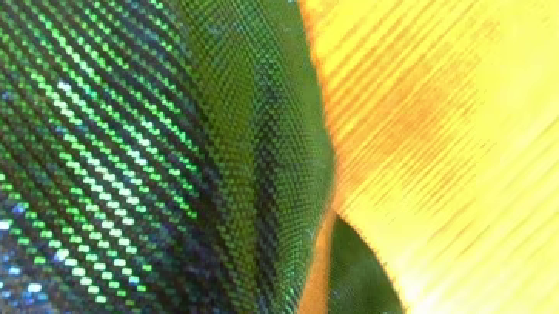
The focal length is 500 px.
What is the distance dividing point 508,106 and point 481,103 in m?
0.012

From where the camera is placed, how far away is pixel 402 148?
0.235m

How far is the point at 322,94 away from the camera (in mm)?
225

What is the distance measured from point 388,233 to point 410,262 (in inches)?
0.72

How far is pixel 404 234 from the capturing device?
242 mm

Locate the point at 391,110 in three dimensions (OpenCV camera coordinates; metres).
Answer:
(0.048, -0.020, 0.232)

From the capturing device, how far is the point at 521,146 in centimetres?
24.2

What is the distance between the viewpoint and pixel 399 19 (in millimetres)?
226

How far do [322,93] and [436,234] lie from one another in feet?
0.282

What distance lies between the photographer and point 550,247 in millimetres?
251

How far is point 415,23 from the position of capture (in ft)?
0.746

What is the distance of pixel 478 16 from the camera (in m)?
0.230

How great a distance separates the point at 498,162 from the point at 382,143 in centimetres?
5.3

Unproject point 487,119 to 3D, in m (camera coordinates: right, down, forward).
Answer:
(0.090, -0.016, 0.238)

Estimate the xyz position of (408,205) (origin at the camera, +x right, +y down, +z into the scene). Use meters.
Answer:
(0.058, 0.023, 0.240)

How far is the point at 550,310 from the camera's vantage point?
10.08 inches
